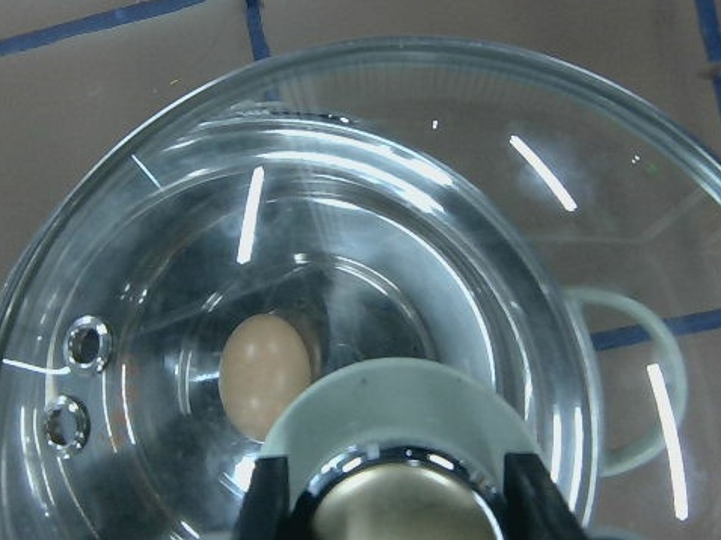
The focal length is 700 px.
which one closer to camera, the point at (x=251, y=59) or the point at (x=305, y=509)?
point at (x=305, y=509)

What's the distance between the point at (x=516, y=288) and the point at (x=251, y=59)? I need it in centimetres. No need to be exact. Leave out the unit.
21

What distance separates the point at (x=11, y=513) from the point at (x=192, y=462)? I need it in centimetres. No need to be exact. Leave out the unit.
7

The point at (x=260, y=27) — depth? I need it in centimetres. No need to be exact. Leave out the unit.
39

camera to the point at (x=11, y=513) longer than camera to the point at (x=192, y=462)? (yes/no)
no

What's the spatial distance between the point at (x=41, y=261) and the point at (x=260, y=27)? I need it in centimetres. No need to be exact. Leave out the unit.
24

